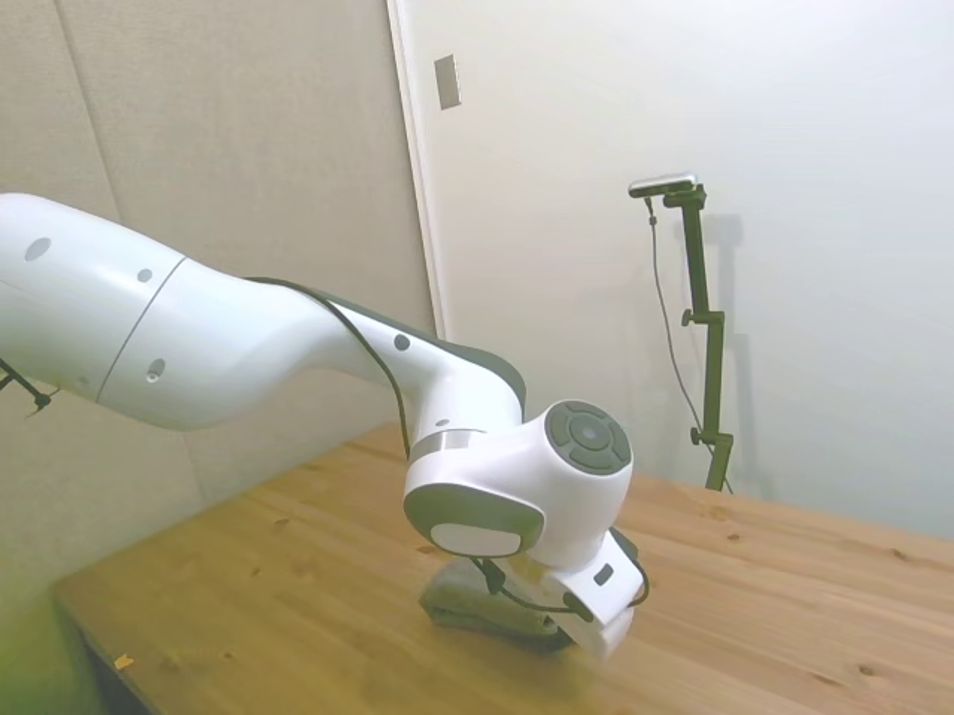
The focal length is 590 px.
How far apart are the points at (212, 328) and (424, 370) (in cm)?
19.3
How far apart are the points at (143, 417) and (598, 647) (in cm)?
43.2
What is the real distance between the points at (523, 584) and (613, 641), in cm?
10.8
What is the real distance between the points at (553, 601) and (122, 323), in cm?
44.1
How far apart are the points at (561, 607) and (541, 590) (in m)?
0.024
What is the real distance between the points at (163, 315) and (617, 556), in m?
0.414
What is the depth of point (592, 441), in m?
0.428
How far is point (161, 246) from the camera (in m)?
0.372
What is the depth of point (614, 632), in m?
0.516
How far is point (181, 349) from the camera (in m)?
0.345
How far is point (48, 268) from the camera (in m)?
0.322
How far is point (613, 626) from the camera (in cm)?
51.5
